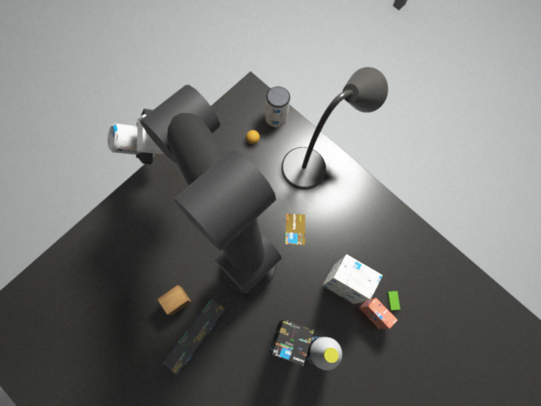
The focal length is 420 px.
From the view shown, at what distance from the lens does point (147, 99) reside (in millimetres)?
2203

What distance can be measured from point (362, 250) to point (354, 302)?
0.149 meters

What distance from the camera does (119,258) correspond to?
112.9 cm

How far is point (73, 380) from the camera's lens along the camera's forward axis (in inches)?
40.91

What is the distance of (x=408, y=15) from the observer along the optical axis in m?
2.418

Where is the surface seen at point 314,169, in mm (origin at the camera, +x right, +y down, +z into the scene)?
(124, -95, 1204)

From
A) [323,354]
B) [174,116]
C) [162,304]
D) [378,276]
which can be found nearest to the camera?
[174,116]

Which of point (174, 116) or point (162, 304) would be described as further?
point (162, 304)

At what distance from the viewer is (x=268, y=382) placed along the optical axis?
1.054 meters

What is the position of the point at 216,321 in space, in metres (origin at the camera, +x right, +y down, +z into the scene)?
(-0.135, 0.298, 1.066)

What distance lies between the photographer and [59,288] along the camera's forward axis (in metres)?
1.101

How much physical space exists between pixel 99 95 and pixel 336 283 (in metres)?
1.751

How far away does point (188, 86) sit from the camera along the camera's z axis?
84.3 cm

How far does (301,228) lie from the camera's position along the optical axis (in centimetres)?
117.0

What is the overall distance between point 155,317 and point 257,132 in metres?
0.574

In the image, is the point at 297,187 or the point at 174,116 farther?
the point at 297,187

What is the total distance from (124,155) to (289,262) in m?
1.298

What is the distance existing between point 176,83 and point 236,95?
107.2 cm

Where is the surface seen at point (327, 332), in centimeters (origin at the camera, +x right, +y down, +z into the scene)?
(14.7, 33.4, 109.4)

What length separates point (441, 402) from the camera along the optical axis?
3.462 feet

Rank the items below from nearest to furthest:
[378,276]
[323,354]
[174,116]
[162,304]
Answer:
[174,116]
[323,354]
[378,276]
[162,304]

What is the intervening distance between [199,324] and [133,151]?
457mm
